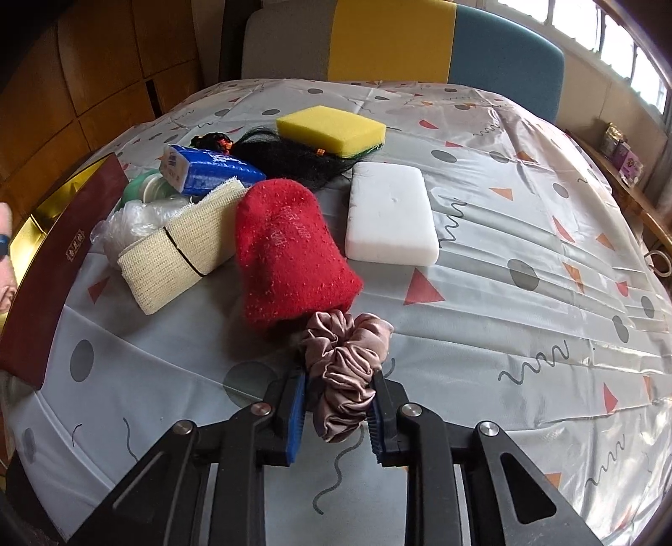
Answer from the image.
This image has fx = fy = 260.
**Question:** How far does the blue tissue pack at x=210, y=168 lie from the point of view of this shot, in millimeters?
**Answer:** 141 millimeters

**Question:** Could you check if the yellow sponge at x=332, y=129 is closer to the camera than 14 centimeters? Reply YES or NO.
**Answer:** NO

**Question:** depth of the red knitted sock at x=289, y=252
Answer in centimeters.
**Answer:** 11.6 centimeters

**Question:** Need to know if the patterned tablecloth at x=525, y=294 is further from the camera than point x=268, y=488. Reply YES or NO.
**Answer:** YES

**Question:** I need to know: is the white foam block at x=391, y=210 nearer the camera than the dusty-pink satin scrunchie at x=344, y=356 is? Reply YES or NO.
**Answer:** NO

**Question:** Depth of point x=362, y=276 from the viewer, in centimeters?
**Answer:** 15.5 centimeters

